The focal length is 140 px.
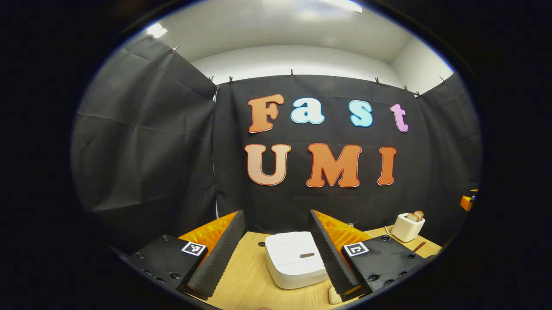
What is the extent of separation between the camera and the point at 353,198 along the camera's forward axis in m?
0.778

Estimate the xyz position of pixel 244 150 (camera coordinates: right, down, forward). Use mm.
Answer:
(-234, -54, 1012)

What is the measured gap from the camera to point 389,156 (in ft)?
2.453

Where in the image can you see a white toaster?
(407,227)

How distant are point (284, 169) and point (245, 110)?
59.2 centimetres

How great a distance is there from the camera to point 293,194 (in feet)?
2.808

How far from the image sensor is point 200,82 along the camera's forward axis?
849 millimetres

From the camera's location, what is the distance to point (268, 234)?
85.1 centimetres

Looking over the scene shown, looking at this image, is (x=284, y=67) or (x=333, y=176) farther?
(x=284, y=67)

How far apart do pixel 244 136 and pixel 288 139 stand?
34.1cm

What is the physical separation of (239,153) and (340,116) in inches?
31.80

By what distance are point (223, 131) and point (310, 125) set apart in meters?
0.684

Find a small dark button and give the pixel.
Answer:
[306,255]

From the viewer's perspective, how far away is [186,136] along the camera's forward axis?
0.767m

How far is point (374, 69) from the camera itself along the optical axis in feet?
3.050

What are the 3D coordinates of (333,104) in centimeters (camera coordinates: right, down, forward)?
(40.9, -42.0, 85.7)

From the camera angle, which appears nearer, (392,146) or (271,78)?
(392,146)

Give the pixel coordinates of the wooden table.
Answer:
(246, 280)

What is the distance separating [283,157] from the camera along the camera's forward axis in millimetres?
896

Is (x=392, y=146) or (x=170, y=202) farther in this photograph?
(x=392, y=146)
